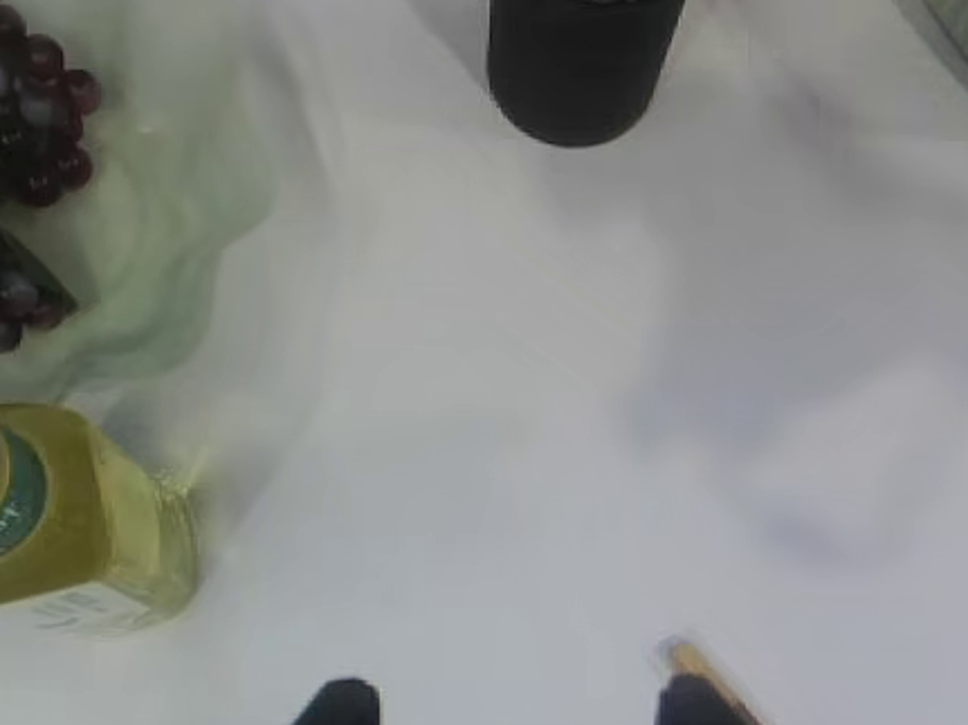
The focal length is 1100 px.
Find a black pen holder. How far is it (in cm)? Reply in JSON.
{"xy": [573, 63], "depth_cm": 44.1}
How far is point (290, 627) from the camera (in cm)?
45.6
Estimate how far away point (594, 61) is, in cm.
43.8
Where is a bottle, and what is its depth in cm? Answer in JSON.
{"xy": [10, 501], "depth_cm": 29.5}
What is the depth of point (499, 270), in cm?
49.4
